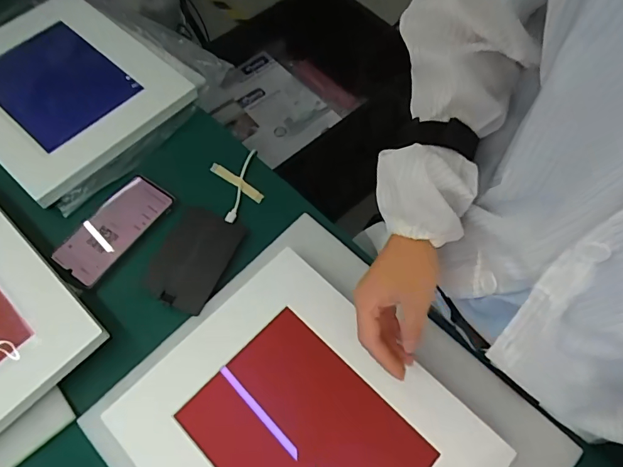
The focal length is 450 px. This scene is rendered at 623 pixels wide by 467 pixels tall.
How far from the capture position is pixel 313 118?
111.9 cm

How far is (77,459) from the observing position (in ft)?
1.42

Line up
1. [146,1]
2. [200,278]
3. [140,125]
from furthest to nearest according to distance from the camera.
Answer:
[146,1]
[140,125]
[200,278]

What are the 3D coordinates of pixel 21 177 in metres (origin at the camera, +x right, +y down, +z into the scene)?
(-0.356, -0.068, 0.546)

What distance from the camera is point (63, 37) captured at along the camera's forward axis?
66.2 centimetres

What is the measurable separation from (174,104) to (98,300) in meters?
0.28

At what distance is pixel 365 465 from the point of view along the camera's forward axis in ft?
1.34

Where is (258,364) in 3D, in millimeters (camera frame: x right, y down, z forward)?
(-53, 131, 446)

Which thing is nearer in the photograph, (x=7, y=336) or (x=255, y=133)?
(x=7, y=336)

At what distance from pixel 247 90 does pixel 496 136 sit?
878mm

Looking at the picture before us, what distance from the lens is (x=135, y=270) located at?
51.5cm

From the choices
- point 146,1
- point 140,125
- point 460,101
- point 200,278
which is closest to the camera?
point 460,101

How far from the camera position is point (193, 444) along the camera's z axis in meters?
0.42

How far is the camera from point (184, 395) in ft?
1.43

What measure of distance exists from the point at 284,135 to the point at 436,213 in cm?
79.6

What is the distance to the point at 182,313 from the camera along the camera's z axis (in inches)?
19.50

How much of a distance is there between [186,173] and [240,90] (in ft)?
2.10

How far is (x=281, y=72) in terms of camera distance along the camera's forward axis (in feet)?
3.95

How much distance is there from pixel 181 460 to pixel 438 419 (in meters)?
0.24

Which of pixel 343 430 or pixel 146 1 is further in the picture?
pixel 146 1

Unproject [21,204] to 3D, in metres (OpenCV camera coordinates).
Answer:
(-0.352, -0.035, 0.542)

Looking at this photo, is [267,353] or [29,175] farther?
[29,175]

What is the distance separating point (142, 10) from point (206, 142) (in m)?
0.61
